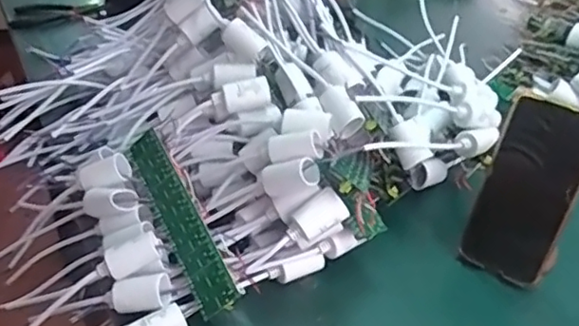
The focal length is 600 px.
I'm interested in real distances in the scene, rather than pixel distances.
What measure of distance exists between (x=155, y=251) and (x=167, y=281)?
0.03 metres

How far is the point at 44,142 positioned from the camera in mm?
692

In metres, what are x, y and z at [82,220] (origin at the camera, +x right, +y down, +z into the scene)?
(-0.210, 0.058, 0.602)

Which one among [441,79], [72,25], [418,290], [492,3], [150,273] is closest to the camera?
[150,273]

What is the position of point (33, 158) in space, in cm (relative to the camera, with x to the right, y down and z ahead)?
(-30.4, -0.6, 70.6)

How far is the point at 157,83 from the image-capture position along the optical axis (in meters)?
0.68

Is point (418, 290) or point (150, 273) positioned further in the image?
point (418, 290)

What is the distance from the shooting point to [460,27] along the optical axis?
104.8cm

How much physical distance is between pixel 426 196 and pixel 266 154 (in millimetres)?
222

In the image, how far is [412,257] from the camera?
58.6cm

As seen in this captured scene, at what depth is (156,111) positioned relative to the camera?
65.3 centimetres

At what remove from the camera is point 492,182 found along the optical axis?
55.7cm

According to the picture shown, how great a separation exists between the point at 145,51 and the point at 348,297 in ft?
1.19

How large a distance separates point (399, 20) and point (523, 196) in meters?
0.65

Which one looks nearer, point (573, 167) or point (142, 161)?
point (573, 167)

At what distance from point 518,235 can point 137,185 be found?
36.3cm

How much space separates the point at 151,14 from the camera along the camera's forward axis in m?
0.71

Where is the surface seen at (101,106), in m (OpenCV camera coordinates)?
(-0.215, -0.064, 0.681)

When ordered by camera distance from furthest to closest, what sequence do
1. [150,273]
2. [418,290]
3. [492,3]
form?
[492,3] > [418,290] > [150,273]

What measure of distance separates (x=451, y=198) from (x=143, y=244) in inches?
13.41

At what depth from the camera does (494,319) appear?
21.06 inches

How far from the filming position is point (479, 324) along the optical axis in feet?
1.74
